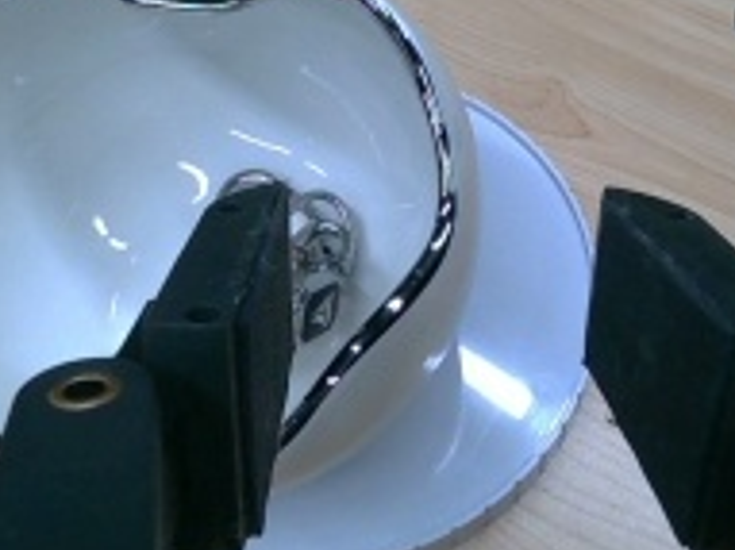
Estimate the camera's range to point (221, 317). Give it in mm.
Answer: 76
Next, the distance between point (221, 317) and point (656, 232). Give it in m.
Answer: 0.049
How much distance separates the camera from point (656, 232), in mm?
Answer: 92
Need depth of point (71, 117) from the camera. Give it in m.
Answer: 0.220
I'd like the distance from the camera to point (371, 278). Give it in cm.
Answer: 21.9
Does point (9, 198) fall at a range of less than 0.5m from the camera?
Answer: Yes.
